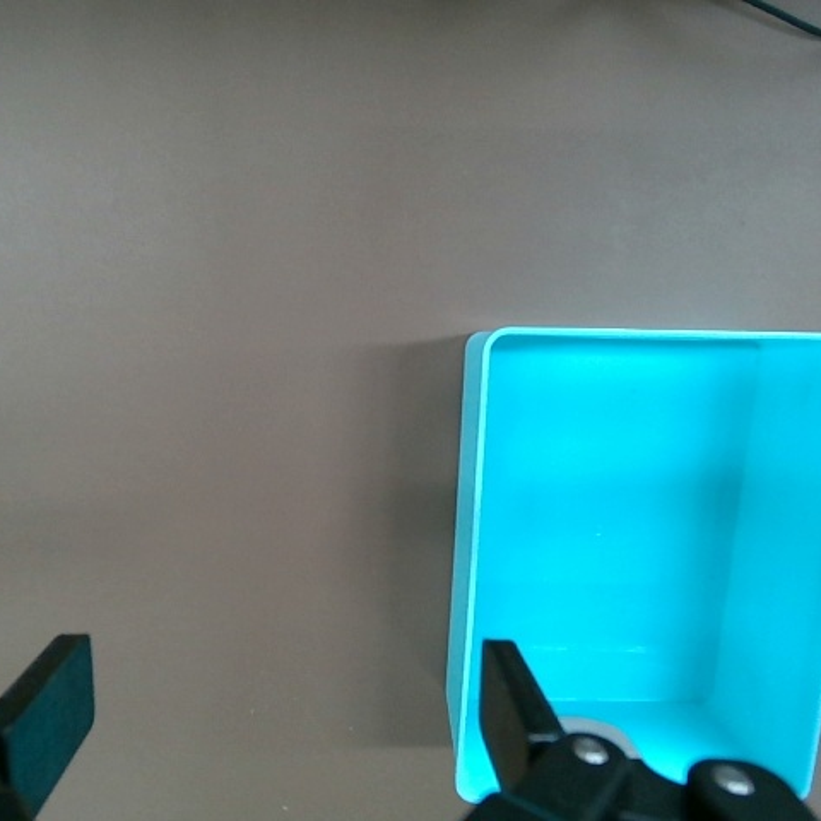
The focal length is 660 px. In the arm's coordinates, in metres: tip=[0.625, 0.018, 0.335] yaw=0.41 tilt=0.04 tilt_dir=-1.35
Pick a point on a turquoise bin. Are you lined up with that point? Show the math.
Turquoise bin: at (661, 488)
Spot straight below the gripper: (320, 421)
Gap right in the image ~ 0.260 m
Gap up in the image ~ -0.055 m
Image right, in the arm's axes = (cos(yaw), sin(yaw)) = (cos(0.41), sin(0.41)) = (0.917, 0.399)
Image up, in the arm's axes = (-sin(yaw), cos(yaw)) = (-0.399, 0.917)
Move = gap right * image right + gap up * image up = 0.260 * (0.917, 0.399) + (-0.055) * (-0.399, 0.917) = (0.260, 0.053) m
New position = tip + move = (0.625, 0.018) + (0.260, 0.053) = (0.885, 0.071) m
Length of the move = sqrt(0.260**2 + 0.053**2) = 0.265 m
Lined up (within 0.02 m)? 0.265 >= 0.02, so no
